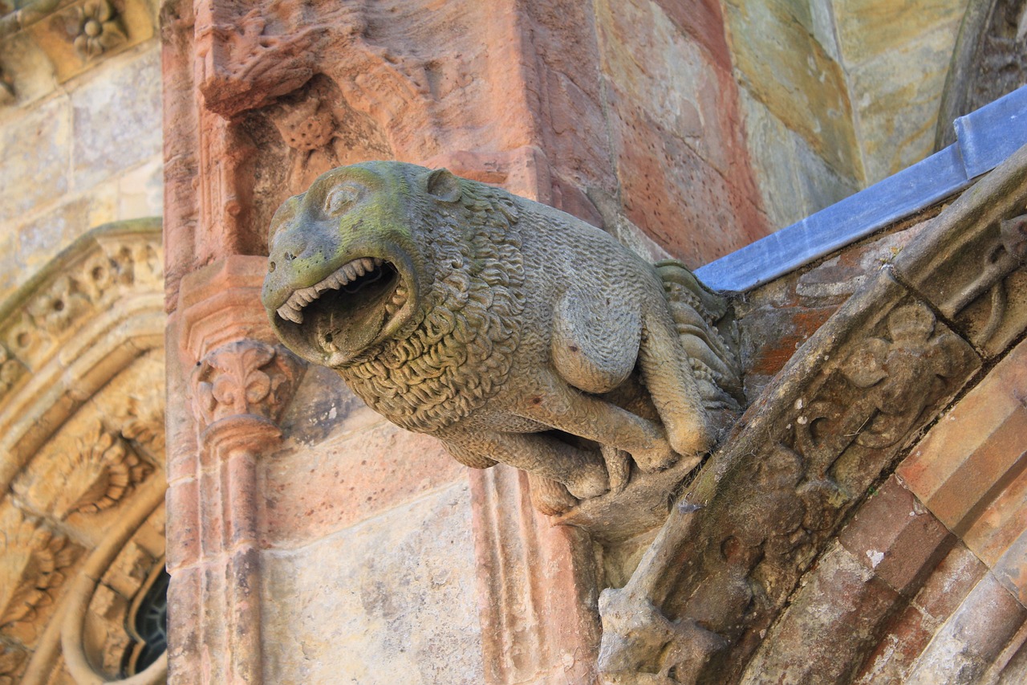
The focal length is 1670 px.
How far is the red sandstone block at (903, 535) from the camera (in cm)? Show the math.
Edges: (861, 506), (934, 567)
True span ≈ 16.8 cm
Span in pixels = √((934 - 861)² + (567 - 506)²) = 95 px
Distance from the camera = focal length × true span / span in pixels = 1670 × 16.8 / 95 = 295.3 cm
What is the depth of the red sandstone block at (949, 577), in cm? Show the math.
Edges: (974, 554), (926, 613)
True span ≈ 13.3 cm
Span in pixels = √((974 - 926)² + (613 - 554)²) = 76 px
Distance from the camera = focal length × true span / span in pixels = 1670 × 13.3 / 76 = 292.2 cm
